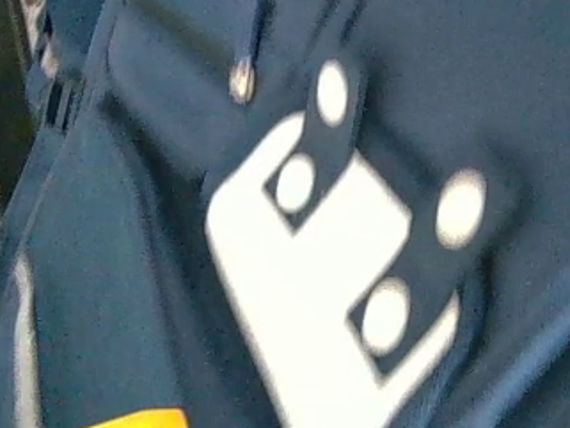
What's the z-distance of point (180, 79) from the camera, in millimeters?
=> 276 millimeters, roughly.
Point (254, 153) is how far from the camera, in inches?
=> Estimated at 9.2 inches.
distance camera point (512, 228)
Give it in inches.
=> Estimated at 6.2 inches.
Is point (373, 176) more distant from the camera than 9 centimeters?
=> yes
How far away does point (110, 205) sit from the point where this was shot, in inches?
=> 11.5 inches.
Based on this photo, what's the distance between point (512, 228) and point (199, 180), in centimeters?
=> About 13.1 centimeters.
